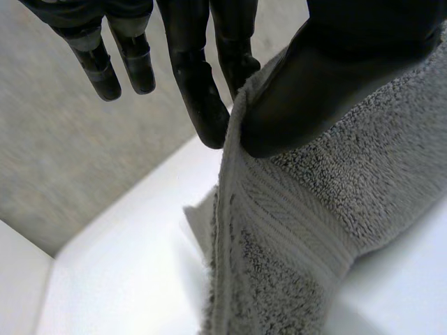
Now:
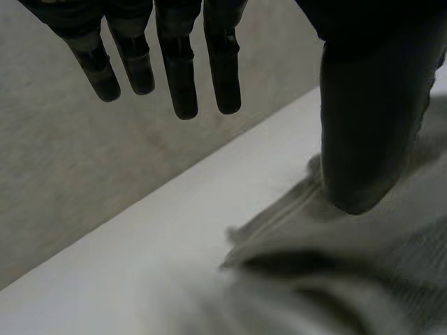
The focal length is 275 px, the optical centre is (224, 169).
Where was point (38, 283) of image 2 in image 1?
[144, 193]
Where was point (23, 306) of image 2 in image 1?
[142, 206]
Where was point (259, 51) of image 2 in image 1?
out of view
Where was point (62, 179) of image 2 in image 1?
[142, 112]
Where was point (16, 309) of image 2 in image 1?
[137, 208]
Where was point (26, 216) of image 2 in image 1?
[120, 145]
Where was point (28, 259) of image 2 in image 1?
[128, 180]
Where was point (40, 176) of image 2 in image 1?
[125, 110]
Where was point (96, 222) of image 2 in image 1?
[173, 148]
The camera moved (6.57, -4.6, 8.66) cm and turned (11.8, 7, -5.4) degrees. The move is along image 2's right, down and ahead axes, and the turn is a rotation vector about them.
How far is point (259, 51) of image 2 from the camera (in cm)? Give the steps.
Match in image 1: out of view, so can't triangulate
Depth: about 80.1 cm
